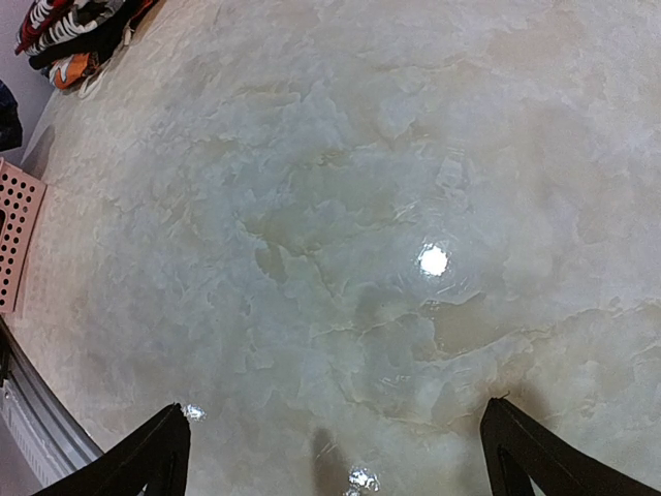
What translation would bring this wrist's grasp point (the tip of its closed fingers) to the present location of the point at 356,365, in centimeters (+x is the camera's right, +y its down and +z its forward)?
(1.1, 0.7, 7.8)

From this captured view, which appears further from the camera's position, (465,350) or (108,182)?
(108,182)

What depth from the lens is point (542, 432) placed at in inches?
2.68

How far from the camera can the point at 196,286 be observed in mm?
222

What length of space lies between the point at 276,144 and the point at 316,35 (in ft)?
0.337

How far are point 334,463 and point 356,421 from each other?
0.091 ft

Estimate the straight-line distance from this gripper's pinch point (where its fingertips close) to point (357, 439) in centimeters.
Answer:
8.2

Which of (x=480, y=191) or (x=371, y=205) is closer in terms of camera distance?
(x=480, y=191)

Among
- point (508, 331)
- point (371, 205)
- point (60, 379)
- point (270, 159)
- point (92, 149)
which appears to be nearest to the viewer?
point (508, 331)

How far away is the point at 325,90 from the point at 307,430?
0.212 meters

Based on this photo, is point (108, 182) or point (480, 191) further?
point (108, 182)

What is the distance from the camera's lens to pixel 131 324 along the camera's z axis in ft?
0.786

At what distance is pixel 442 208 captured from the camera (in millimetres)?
175

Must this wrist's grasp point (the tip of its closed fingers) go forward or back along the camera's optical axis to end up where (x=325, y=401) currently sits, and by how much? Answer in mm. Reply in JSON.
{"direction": "forward", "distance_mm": 78}

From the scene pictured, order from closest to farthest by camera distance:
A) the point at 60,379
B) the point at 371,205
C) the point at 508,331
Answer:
the point at 508,331, the point at 371,205, the point at 60,379

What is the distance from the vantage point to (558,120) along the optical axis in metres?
0.161

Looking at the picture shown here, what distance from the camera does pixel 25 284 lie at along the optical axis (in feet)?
1.134

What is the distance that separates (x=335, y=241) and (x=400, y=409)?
0.312ft

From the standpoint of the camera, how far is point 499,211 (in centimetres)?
16.4

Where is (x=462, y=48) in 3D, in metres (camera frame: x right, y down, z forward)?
(0.085, -0.130, 0.195)

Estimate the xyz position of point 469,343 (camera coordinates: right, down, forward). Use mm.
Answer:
(65, 46, 154)

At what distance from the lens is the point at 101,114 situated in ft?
1.177

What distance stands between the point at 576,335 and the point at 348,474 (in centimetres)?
13.3

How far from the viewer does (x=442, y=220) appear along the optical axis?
0.174m

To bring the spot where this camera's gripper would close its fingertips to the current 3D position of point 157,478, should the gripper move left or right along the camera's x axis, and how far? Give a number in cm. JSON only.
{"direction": "left", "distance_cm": 5.0}

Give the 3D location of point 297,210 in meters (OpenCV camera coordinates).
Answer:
(-0.020, -0.021, 0.207)
